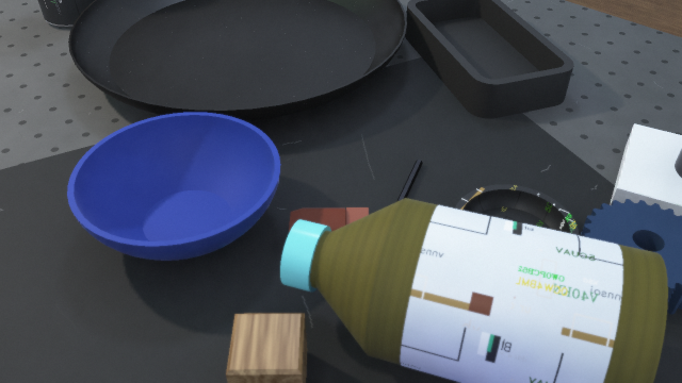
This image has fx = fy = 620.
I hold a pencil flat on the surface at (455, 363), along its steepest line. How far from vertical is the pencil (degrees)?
1

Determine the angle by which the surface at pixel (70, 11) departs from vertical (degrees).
0

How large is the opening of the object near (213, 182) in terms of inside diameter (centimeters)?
10.0

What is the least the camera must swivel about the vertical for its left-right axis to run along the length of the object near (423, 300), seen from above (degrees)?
19

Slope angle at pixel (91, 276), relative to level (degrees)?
0

